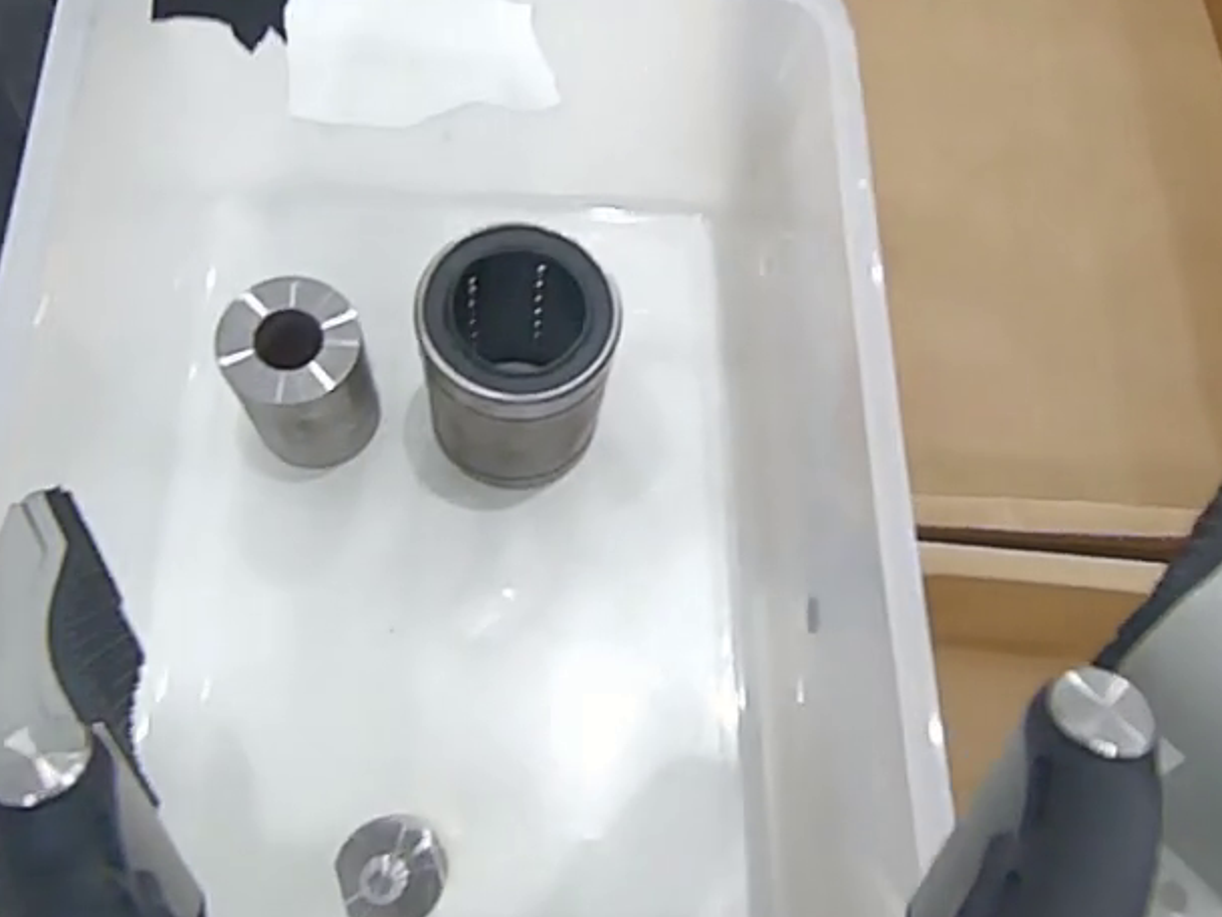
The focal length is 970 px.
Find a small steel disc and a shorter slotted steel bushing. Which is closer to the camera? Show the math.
Small steel disc: pixel (390, 875), depth: about 21.0 cm
Shorter slotted steel bushing: pixel (290, 371), depth: about 25.2 cm
Comparison: 21.0 < 25.2
Closer: small steel disc
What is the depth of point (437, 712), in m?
0.275
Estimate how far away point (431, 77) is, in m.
0.281
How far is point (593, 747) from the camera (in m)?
0.276
